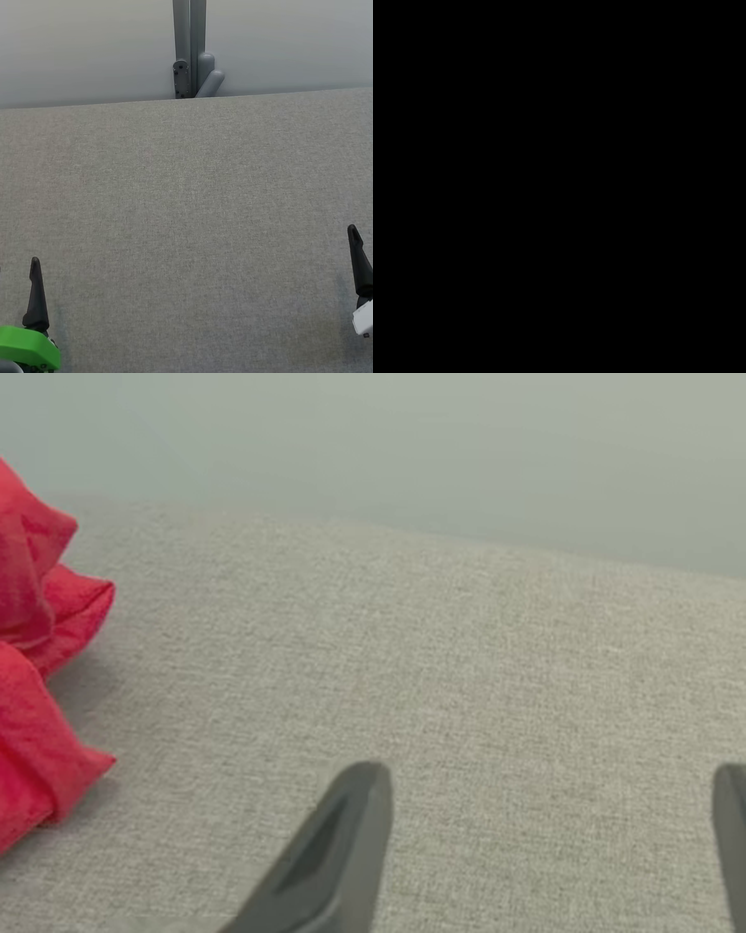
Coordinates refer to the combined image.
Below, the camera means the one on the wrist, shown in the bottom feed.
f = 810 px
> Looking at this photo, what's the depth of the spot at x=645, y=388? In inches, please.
25.7 inches.
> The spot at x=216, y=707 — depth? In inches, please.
11.4 inches.
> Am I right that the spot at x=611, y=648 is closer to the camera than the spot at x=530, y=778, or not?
No.
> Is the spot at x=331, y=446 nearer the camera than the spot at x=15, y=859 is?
No.
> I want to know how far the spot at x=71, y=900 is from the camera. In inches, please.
8.7 inches.
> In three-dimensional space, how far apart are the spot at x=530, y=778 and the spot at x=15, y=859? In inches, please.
5.9 inches.
